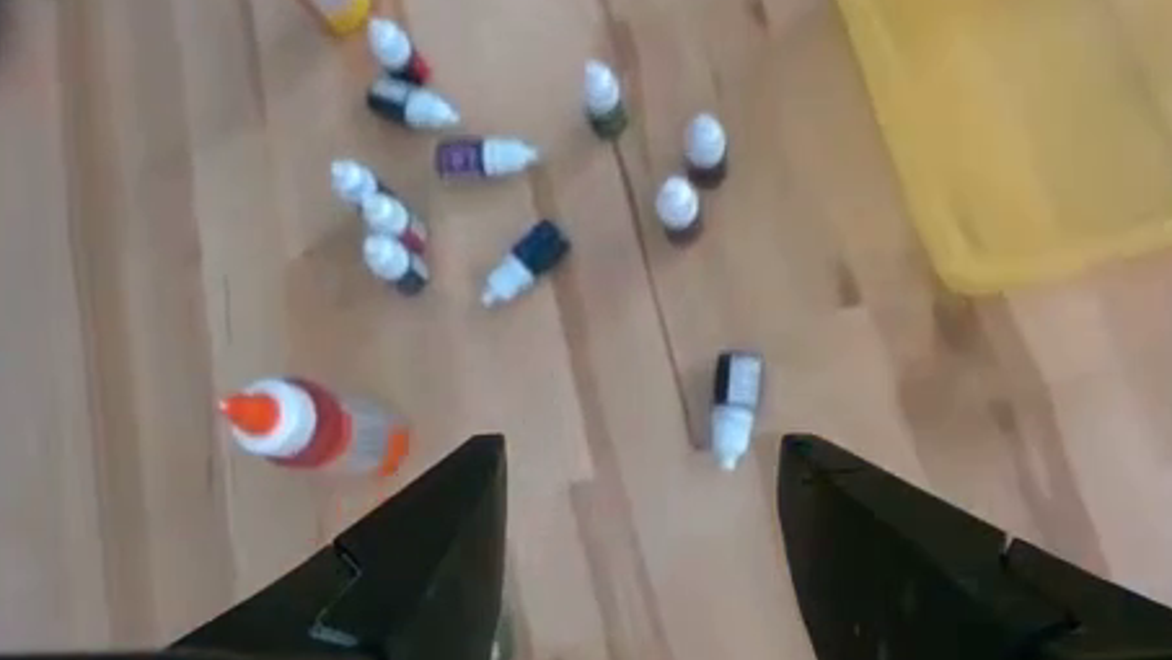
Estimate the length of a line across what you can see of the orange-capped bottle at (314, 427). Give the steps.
Real size ≈ 3.1 cm
Endpoints: (309, 468), (320, 386)
Apparent size = sqrt((320 - 309)^2 + (468 - 386)^2) = 83 px
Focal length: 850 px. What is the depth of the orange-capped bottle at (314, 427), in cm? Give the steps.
Depth = focal length * real size / apparent size = 850 * 3.1 / 83 = 31.7 cm
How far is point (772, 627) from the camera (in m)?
0.34
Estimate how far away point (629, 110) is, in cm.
40.9
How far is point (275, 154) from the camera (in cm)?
44.4
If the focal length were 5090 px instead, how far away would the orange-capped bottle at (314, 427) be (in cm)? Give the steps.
Depth = focal length * real size / apparent size = 5090 * 3.1 / 83 = 190.1 cm
